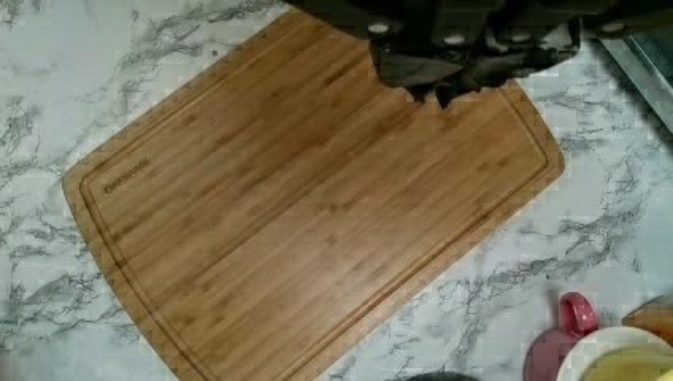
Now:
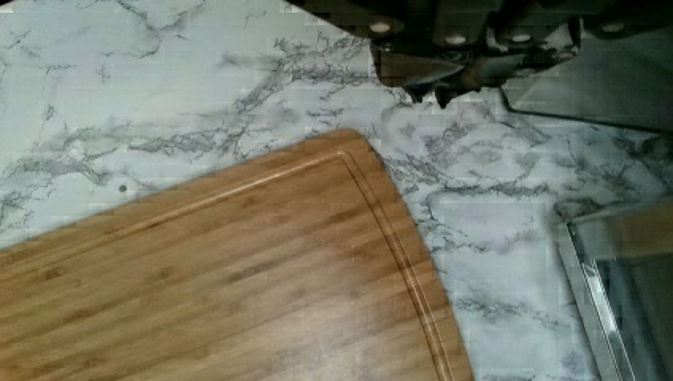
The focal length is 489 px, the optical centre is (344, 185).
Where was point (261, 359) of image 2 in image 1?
[369, 130]
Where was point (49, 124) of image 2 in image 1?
[138, 23]
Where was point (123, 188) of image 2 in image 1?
[215, 52]
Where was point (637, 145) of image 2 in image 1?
out of view
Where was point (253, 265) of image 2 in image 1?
[339, 69]
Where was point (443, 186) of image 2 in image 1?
out of view
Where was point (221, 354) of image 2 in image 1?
[339, 136]
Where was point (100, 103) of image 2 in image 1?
out of view
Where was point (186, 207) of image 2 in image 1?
[273, 43]
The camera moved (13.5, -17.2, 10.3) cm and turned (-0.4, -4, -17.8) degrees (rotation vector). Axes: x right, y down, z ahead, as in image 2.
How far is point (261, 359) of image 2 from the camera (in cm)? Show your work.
In image 1: (369, 130)
Lens distortion: small
Corrected for the turn = (369, 130) rotated by (0.4, 4, 17.8) degrees = (419, 142)
Parallax in y = 142 - 359 = -217 px
Pixels from centre = 142 - 185 = -43 px
Depth = (focal length · move down - pixels from centre · move ahead) / parallax = (489 · (-17.2) - (-43) · 10.3) / (-217) = (-8410.8 - (-442.9)) / (-217) = -7967.9 / (-217) = 36.7 cm
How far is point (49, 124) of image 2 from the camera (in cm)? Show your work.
In image 1: (138, 23)
Lens distortion: small
Corrected for the turn = (138, 23) rotated by (0.4, 4, 17.8) degrees = (234, -26)
Parallax in x = 234 - 49 = 185 px
Pixels from centre = 234 - 344 = -110 px
Depth = (focal length · move right - pixels from centre · move ahead) / parallax = (489 · 13.5 - (-110) · 10.3) / 185 = (6601.5 - (-1133)) / 185 = 7734.5 / 185 = 41.8 cm
